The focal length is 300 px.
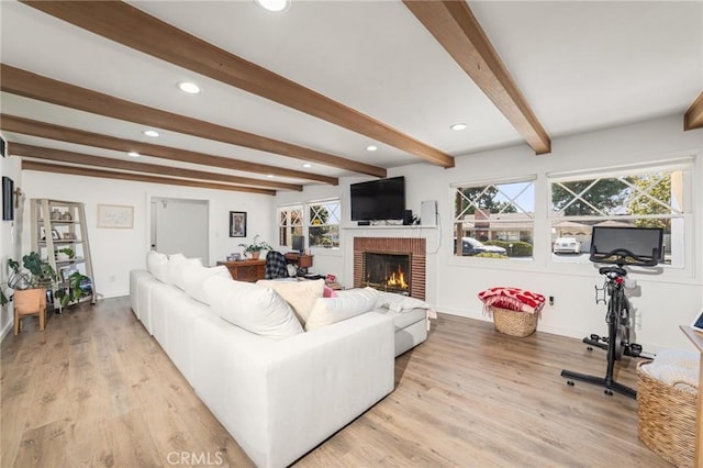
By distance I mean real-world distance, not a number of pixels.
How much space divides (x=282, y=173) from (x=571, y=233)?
14.0 ft

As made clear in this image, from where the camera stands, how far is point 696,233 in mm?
2748

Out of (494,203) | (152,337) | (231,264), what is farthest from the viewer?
(231,264)

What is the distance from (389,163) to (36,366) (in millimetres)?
4621

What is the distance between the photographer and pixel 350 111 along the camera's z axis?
2.63 meters

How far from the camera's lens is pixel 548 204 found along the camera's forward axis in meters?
3.61

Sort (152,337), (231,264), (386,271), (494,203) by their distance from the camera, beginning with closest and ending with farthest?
(152,337) → (494,203) → (386,271) → (231,264)

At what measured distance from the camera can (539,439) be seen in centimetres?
174

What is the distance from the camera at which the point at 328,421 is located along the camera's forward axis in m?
1.70

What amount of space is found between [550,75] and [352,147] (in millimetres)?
2238

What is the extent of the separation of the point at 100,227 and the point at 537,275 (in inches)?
280

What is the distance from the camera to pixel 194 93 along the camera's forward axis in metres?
2.35

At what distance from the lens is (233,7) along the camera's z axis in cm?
142

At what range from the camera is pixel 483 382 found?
2.39 metres

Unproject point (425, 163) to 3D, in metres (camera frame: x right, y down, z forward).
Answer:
(1.18, -1.13, 4.69)

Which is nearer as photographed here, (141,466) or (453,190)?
(141,466)

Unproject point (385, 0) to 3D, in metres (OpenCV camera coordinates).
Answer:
(0.16, -1.10, 1.40)

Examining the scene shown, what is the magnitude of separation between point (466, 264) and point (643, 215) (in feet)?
6.31

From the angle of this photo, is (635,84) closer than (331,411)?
No

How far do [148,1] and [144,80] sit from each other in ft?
3.02

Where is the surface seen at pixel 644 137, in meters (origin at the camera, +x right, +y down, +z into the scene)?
(2.95, -0.97, 2.98)

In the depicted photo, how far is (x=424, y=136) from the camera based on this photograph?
3402 mm
